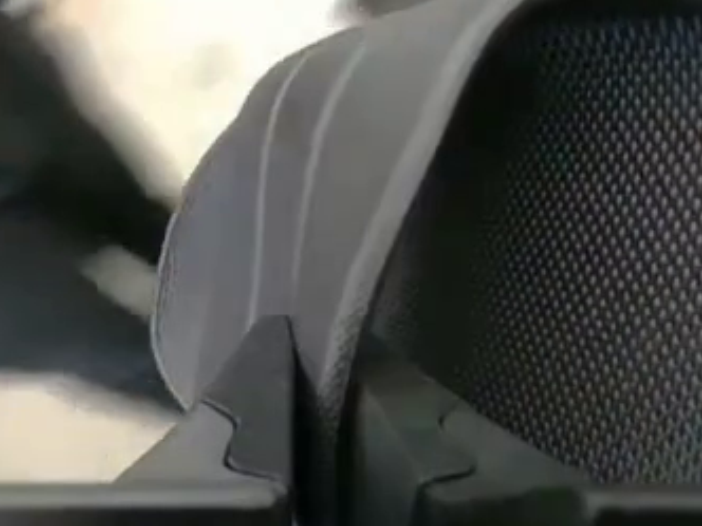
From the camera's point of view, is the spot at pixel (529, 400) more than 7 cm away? yes
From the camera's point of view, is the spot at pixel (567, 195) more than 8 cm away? yes
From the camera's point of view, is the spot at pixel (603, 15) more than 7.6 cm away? yes
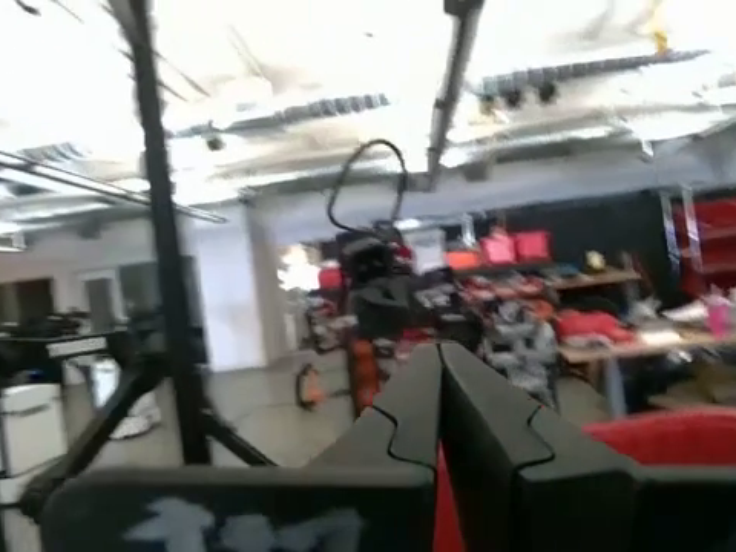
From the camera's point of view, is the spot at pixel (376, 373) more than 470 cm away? no
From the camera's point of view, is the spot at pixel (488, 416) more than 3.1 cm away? yes
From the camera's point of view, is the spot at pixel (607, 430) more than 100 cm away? no
